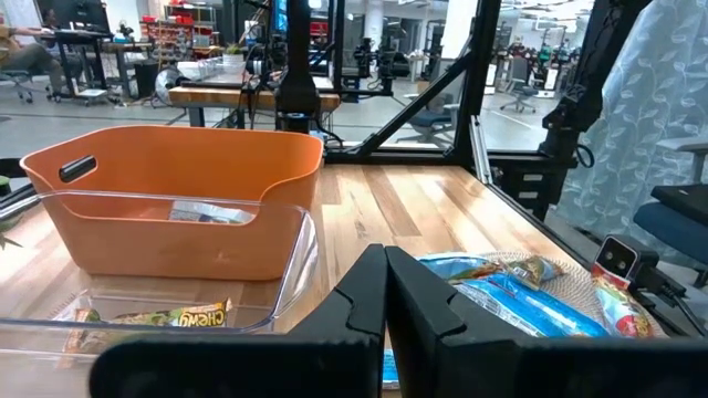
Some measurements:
Determine whether the orange bin near x=249, y=166 is narrower than 20cm. Answer in JSON.
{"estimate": false}

